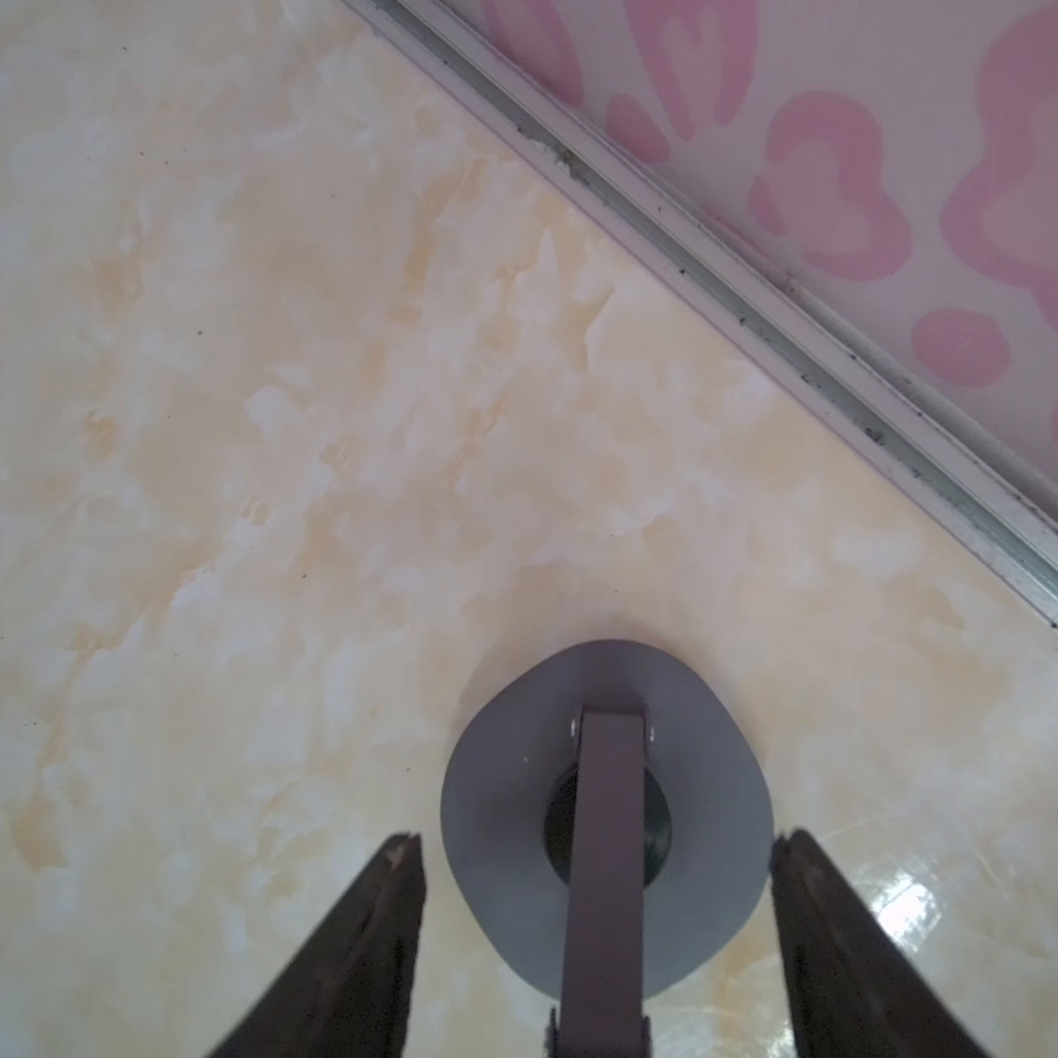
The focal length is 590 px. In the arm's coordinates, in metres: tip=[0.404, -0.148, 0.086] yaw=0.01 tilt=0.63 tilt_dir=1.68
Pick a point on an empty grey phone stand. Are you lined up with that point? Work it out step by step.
Empty grey phone stand: pixel (511, 825)
Where the gripper would land, going straight down: (597, 807)
Gap right in the picture ≈ -0.024 m
Gap up in the picture ≈ -0.012 m
Picture right, in the arm's axes = (cos(yaw), sin(yaw)) = (cos(0.01), sin(0.01)) = (1.000, 0.010)
Picture up, in the arm's axes = (-sin(yaw), cos(yaw)) = (-0.010, 1.000)
Move = gap right * picture right + gap up * picture up = -0.024 * (1.000, 0.010) + (-0.012) * (-0.010, 1.000) = (-0.024, -0.012) m
Goal = tip + move = (0.404, -0.148) + (-0.024, -0.012) = (0.380, -0.160) m
Length of the move = sqrt((-0.024)^2 + (-0.012)^2) = 0.027 m
Lined up (within 0.02 m)? 0.027 >= 0.02, so no
